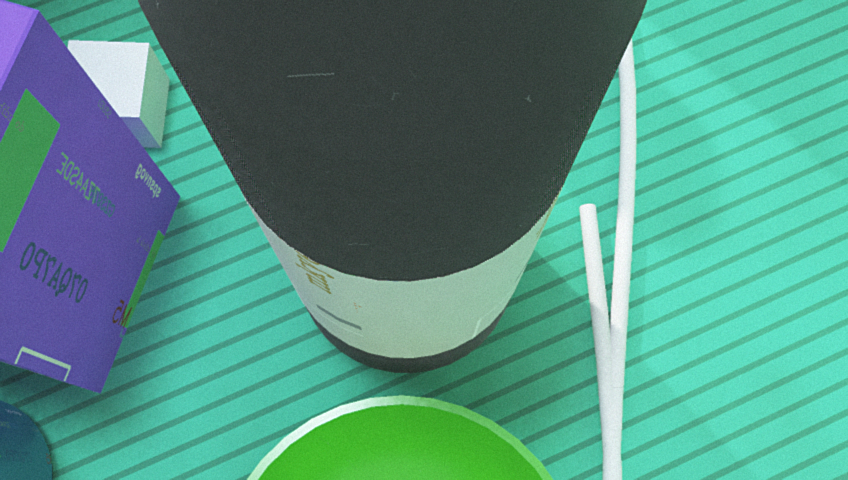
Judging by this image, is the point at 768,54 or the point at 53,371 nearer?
the point at 53,371

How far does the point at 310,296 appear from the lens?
0.892 feet

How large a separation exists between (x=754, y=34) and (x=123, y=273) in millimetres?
287

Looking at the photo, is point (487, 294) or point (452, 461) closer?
point (487, 294)

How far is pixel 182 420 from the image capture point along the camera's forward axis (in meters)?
0.355

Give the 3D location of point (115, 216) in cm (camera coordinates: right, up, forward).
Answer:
(-10.9, 0.8, 32.1)

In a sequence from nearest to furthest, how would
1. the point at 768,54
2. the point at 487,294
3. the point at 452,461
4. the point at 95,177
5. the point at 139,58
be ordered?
the point at 487,294, the point at 95,177, the point at 452,461, the point at 139,58, the point at 768,54

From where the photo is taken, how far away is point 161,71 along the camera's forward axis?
0.383 m

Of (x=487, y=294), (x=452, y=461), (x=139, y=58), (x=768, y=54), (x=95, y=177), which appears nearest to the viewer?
(x=487, y=294)

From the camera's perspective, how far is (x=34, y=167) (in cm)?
25.7

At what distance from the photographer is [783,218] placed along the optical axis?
38.0 centimetres

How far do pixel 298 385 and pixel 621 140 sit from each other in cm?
16.8

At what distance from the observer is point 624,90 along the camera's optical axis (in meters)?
0.389

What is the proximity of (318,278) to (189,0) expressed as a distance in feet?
0.359

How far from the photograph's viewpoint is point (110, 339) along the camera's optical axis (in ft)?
1.149

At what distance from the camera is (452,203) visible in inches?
6.32

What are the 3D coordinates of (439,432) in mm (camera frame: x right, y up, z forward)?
(6, -70, 332)

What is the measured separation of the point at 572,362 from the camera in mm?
363

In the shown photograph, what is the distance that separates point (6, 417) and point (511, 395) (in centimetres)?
18.7

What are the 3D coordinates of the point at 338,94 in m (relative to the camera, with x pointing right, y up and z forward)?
(-0.012, 0.021, 0.129)

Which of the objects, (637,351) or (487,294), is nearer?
(487,294)

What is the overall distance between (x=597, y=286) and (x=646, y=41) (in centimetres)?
11.7

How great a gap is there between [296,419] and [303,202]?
0.672 feet
